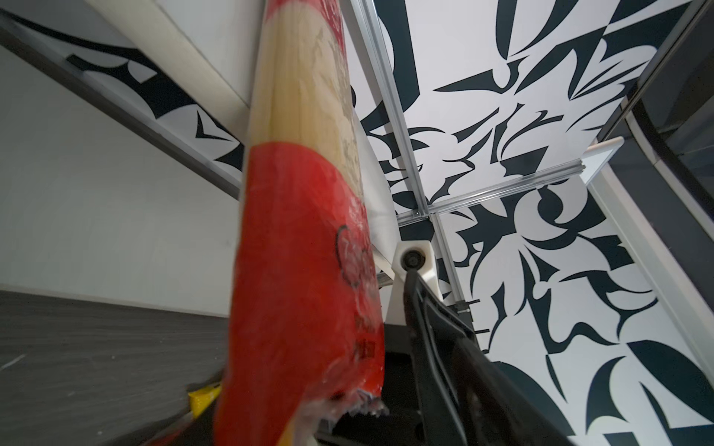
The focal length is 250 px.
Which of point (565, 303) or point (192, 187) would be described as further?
point (565, 303)

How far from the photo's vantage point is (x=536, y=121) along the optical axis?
24.65 inches

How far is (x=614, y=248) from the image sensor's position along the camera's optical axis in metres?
0.713

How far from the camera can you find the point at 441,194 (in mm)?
875

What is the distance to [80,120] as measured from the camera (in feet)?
0.921

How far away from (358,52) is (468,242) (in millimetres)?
667

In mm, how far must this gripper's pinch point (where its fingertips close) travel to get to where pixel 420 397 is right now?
27

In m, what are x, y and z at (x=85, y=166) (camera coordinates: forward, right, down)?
(0.274, -0.306, -0.049)

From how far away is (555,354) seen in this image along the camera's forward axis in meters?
0.672

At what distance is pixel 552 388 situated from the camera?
0.649 m

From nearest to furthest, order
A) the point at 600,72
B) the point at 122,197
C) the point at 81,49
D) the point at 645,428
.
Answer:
the point at 122,197 < the point at 81,49 < the point at 600,72 < the point at 645,428

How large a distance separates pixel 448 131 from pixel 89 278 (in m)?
0.655

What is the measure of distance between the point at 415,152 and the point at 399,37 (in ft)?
0.958

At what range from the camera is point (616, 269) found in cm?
69.4

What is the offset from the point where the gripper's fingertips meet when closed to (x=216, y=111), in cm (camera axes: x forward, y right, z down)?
(0.4, -5.8, -8.9)

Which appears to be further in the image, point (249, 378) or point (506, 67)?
point (506, 67)

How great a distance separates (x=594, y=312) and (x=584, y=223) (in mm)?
242

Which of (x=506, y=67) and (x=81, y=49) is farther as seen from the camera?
(x=506, y=67)

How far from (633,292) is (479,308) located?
1.263 feet

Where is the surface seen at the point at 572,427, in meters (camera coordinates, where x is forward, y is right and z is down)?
(0.611, 0.512, 0.490)

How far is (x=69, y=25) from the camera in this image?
13.08 inches

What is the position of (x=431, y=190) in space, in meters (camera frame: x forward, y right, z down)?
(0.840, 0.227, -0.078)

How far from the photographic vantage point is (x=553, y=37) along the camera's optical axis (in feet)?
1.453

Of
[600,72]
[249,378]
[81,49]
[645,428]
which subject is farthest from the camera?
[645,428]

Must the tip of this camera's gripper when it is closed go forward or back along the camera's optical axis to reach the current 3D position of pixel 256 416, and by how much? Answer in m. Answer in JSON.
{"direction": "back", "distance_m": 0.043}

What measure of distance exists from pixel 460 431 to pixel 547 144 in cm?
83.5

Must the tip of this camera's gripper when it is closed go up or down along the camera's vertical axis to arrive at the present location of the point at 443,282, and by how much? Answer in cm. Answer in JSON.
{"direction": "down", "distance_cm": 16.2}
